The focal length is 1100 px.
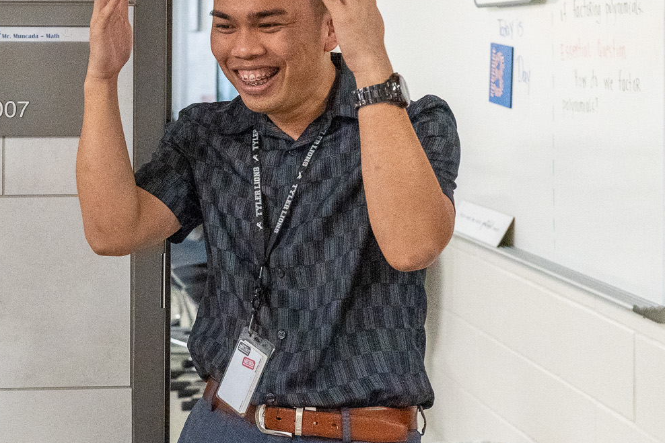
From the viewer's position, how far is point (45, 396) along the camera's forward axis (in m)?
1.65

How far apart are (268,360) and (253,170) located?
26cm

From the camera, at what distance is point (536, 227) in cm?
292

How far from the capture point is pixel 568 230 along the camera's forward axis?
8.93 ft

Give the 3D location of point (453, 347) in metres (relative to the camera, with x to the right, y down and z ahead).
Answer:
(0.40, 0.42, 3.67)

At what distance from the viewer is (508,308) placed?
3.14m

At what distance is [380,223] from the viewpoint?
134 centimetres

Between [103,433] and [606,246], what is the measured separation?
52.0 inches

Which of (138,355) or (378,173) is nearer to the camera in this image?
(378,173)

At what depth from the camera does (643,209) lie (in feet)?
7.74

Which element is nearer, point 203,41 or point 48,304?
point 48,304

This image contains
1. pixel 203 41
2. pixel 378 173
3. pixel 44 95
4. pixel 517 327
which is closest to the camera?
pixel 378 173

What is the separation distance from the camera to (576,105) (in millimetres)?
2673

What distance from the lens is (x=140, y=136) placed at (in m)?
1.64

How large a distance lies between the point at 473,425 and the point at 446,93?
42.1 inches

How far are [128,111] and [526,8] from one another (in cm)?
158

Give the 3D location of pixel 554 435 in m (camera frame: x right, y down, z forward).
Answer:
(0.57, 0.55, 2.87)

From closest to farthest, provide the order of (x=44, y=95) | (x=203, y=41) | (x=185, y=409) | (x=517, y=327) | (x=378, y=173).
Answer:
(x=378, y=173) → (x=44, y=95) → (x=517, y=327) → (x=185, y=409) → (x=203, y=41)

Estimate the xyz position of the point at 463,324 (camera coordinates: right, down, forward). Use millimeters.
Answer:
(415, 328, 3548)

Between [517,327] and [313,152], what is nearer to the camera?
[313,152]

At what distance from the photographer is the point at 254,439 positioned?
1.46 metres

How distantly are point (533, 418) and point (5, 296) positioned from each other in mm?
1761

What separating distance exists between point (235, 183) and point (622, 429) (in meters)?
1.35
